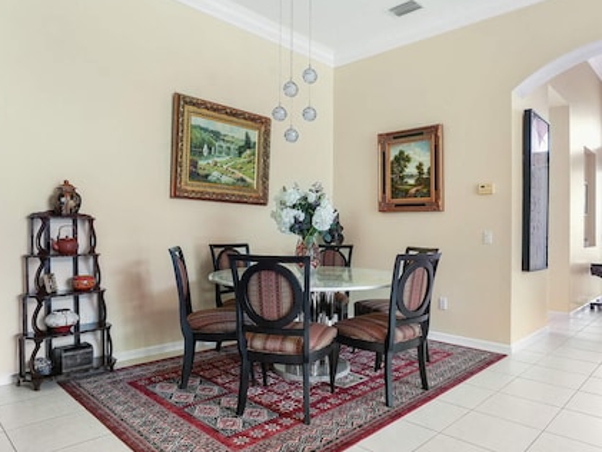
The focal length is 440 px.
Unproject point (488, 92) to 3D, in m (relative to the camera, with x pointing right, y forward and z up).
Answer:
(1.81, 4.17, 1.28)

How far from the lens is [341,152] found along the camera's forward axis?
552 centimetres

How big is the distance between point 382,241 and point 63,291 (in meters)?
3.19

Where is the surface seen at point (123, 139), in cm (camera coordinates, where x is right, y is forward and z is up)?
(-146, 378, 72)

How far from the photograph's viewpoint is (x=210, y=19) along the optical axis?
4.36 m

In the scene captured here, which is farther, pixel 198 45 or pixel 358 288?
pixel 198 45

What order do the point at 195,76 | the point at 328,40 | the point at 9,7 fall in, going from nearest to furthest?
the point at 9,7 → the point at 195,76 → the point at 328,40

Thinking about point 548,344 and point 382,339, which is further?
point 548,344

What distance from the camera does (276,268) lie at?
2565 mm

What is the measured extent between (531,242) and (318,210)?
2355 mm

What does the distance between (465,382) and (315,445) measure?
148 cm

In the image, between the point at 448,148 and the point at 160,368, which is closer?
the point at 160,368

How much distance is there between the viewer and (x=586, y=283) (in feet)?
21.1

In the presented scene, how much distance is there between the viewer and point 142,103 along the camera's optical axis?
388cm

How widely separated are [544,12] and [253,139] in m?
2.94

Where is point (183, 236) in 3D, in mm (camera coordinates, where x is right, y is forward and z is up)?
(-1072, 4159, -101)

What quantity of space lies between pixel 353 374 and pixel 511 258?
6.04 feet

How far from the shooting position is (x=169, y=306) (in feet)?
13.4

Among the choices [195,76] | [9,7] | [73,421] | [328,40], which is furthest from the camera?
[328,40]

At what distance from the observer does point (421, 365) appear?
3.05m

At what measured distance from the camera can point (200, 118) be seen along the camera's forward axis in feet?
13.9

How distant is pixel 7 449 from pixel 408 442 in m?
2.04

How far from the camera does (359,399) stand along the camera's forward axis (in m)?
2.90
